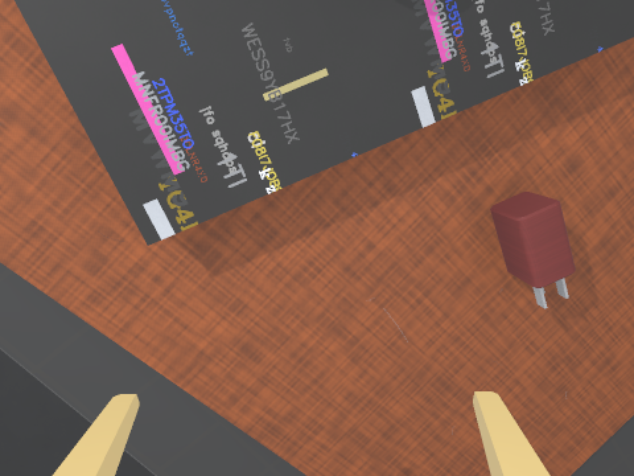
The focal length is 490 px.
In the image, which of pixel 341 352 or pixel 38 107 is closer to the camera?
pixel 38 107

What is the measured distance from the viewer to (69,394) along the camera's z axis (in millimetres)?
243

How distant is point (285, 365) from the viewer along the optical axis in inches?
10.10

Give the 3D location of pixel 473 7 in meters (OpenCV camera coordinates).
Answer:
(0.066, -0.097, 0.204)

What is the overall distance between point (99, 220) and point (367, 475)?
0.671 ft

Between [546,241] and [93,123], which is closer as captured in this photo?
[93,123]

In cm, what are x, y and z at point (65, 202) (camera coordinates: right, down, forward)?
(-11.1, -1.5, 21.7)

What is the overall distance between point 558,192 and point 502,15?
101 millimetres

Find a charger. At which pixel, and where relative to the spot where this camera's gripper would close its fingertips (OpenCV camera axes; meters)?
[534, 241], offset (0.107, -0.044, 0.089)

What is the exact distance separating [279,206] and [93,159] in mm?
84

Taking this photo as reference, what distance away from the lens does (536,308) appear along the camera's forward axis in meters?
0.275

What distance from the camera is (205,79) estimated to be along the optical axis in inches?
7.62

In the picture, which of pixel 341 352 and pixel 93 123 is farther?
pixel 341 352

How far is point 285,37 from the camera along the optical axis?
0.195 metres

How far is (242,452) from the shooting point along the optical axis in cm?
26.9

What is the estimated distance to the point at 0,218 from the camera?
21.4 centimetres

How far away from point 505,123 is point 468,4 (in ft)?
0.212

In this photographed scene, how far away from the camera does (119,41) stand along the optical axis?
18.5 centimetres
